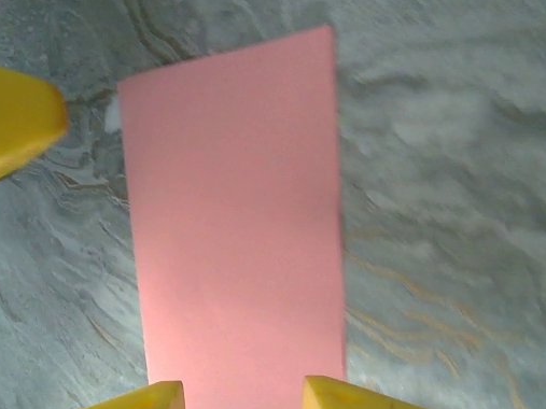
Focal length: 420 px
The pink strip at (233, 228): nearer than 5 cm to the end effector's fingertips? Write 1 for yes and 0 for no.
0

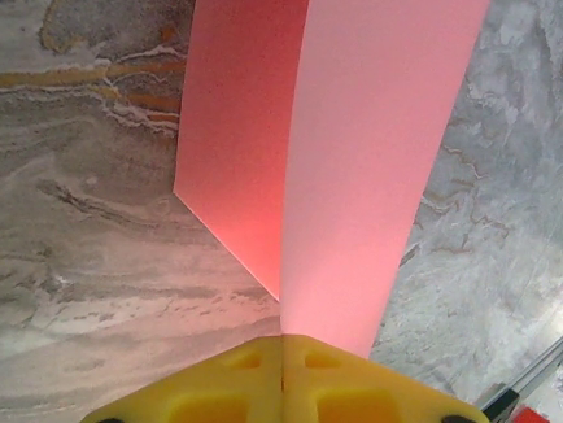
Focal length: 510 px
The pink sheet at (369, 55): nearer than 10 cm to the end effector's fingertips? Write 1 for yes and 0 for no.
1

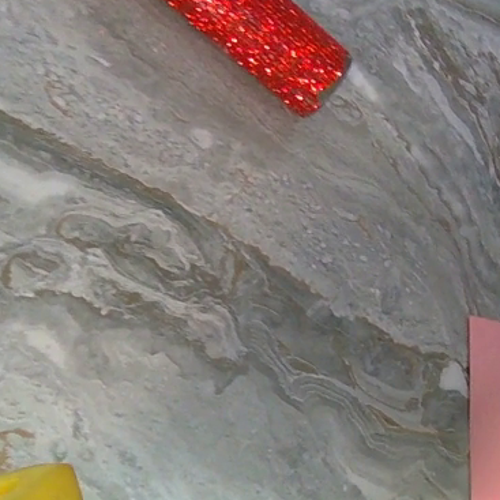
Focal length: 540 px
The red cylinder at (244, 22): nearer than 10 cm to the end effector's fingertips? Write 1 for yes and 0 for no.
0

